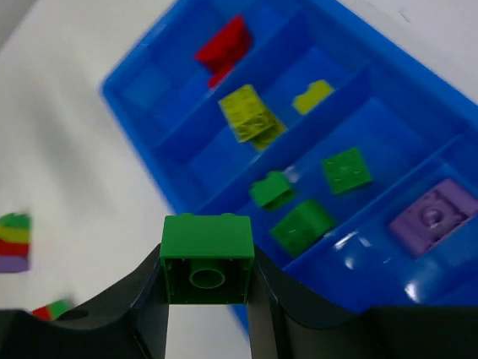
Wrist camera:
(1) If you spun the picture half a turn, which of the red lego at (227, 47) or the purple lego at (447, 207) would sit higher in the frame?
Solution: the purple lego
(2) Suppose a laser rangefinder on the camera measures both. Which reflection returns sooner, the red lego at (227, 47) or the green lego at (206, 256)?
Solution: the green lego
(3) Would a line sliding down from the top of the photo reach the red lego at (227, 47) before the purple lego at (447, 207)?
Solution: yes
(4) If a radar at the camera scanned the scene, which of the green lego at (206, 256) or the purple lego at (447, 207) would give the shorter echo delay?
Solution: the green lego
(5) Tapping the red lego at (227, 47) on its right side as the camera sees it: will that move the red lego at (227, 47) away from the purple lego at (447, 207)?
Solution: yes
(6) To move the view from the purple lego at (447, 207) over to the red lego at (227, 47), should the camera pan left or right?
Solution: left
